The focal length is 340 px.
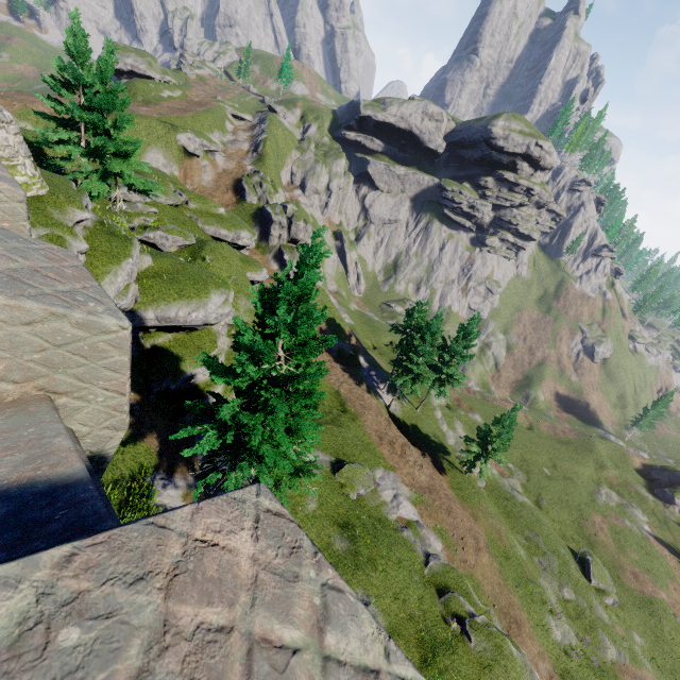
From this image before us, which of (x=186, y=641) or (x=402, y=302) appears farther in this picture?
(x=402, y=302)

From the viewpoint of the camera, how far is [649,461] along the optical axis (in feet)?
206

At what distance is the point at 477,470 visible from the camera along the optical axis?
39.7 m

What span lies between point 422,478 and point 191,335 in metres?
24.7

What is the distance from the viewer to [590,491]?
51.4m

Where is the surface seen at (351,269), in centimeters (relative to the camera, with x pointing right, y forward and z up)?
(229, 6975, 1449)

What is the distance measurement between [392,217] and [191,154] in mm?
42880

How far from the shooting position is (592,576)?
3481 centimetres

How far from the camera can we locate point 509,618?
25703mm

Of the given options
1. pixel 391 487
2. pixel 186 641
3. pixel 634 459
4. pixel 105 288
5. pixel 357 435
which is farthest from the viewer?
pixel 634 459

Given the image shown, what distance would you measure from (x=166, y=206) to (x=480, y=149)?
2601 inches

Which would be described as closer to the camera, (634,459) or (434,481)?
(434,481)

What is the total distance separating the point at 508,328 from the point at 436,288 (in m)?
20.0

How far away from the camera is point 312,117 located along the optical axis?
76.0 meters

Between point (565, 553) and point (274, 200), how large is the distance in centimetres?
5815

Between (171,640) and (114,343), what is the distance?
2.18 m

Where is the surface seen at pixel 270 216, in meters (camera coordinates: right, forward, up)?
(-9.73, 47.53, 17.30)

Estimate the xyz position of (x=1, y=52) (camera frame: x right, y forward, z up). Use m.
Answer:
(-78.19, 78.56, 66.41)

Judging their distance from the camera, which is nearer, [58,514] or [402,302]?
[58,514]

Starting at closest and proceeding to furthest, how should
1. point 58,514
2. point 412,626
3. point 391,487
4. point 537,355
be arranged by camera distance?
point 58,514 → point 412,626 → point 391,487 → point 537,355

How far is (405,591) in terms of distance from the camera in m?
19.0

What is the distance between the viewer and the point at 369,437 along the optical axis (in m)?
33.8

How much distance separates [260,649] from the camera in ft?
3.73
